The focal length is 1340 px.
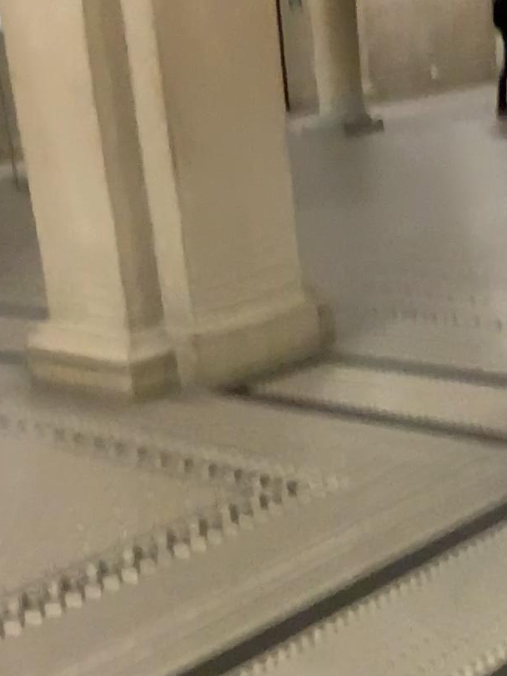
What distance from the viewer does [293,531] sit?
13.0 feet

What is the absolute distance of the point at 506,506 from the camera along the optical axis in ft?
13.0

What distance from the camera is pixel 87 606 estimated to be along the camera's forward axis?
357 centimetres

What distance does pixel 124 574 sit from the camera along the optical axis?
3761mm
